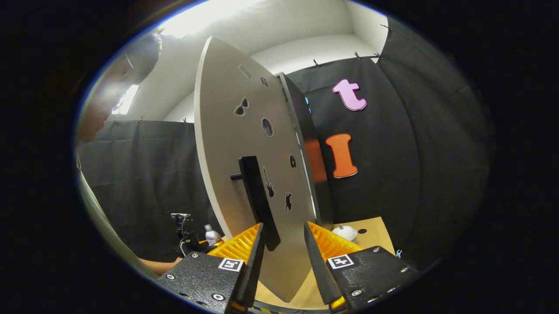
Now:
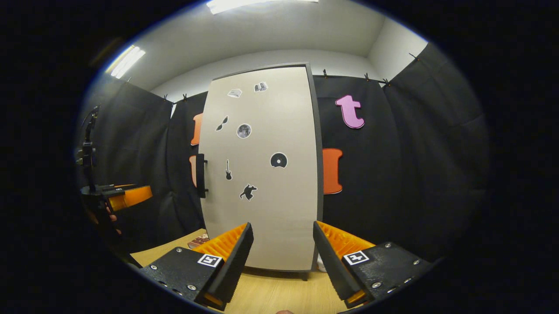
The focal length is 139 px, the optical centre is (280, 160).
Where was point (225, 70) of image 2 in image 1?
hidden
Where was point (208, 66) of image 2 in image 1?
hidden
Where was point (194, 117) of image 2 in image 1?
hidden
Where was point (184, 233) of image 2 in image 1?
hidden
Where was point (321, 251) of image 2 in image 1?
on the gripper
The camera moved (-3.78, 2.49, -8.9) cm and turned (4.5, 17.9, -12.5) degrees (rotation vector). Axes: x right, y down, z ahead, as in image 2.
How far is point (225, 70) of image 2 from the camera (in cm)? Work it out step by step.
Same point in image 1: hidden, so can't triangulate
Depth ~ 123.9 cm
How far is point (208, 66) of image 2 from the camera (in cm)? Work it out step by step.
Same point in image 1: hidden, so can't triangulate
Depth ~ 127.8 cm
